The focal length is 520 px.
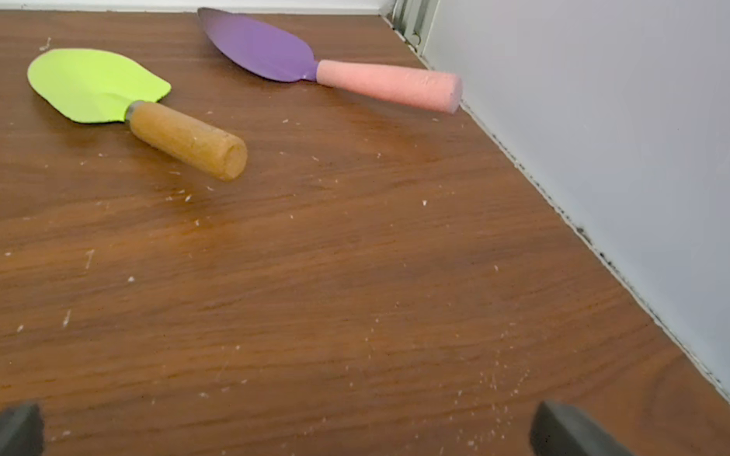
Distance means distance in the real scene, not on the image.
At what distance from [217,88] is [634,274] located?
0.298m

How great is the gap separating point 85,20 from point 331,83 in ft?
0.740

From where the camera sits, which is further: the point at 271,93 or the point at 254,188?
the point at 271,93

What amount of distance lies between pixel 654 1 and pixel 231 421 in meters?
0.328

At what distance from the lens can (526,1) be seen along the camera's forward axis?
1.402ft

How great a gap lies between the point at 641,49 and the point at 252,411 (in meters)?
0.308

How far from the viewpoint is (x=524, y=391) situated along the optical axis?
0.837 feet

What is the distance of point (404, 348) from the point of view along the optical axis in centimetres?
25.3

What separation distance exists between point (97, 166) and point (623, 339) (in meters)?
0.281

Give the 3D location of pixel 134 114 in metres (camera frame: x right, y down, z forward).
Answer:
(-0.138, -0.063, 0.290)

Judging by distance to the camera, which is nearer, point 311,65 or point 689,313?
point 689,313

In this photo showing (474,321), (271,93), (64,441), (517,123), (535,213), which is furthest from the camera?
(517,123)

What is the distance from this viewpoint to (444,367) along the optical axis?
25.2 cm

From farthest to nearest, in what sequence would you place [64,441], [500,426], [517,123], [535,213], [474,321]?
[517,123]
[535,213]
[474,321]
[500,426]
[64,441]

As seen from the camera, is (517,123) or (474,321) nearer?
(474,321)

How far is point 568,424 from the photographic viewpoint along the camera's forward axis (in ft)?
0.332

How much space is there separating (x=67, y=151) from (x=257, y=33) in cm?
20.8

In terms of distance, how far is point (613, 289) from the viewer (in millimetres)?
315

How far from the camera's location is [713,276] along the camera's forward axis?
342mm

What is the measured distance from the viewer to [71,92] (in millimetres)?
306

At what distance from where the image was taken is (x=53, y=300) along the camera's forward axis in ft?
0.701

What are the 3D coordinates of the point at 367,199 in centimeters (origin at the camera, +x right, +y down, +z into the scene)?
(0.0, -1.8, 32.0)

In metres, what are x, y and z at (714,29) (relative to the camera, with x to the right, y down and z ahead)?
(0.186, -0.104, 0.319)
